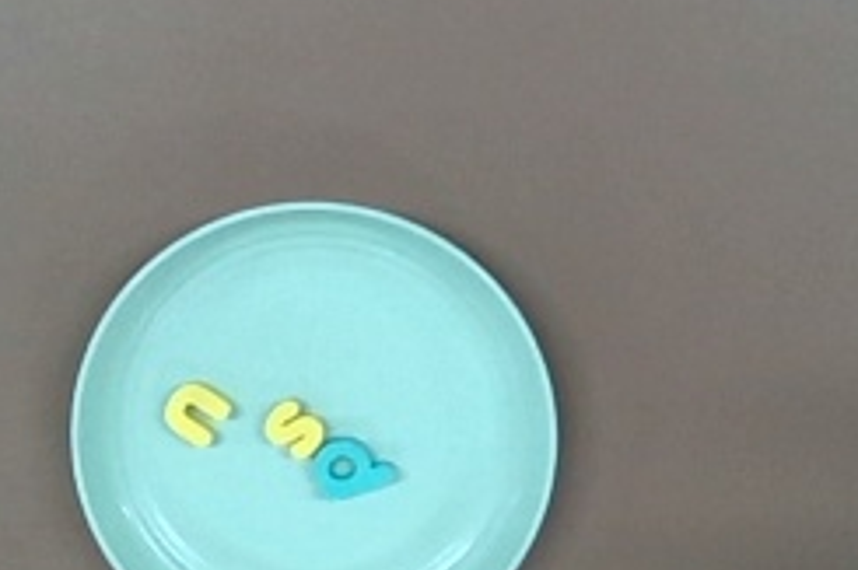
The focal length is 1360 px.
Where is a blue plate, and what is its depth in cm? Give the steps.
Location: (334, 561)
Opposite edges: (71, 437), (555, 437)
Span in the image = 555 - 71 = 484 px
Physical span ≈ 19.9 cm
Distance = focal length · physical span / span in the image = 1360 · 19.9 / 484 = 55.9 cm
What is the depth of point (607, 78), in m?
0.556
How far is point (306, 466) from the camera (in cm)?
57.6
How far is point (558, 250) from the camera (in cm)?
56.7
